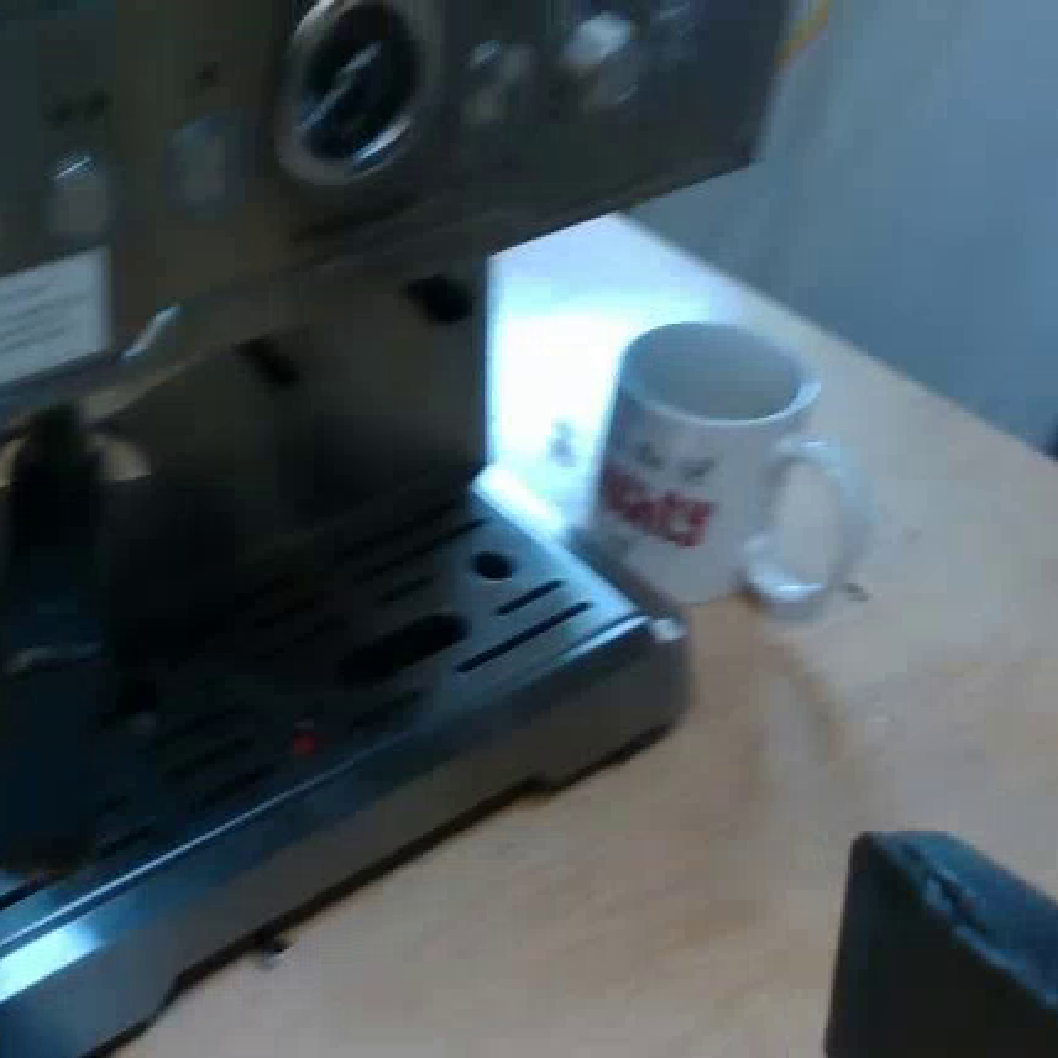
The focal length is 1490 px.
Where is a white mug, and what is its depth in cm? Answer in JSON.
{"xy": [705, 443], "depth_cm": 59.1}
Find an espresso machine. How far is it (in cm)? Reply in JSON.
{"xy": [85, 569], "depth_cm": 34.9}
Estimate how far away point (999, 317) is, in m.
1.421
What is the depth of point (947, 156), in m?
1.402
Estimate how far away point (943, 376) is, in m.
1.498
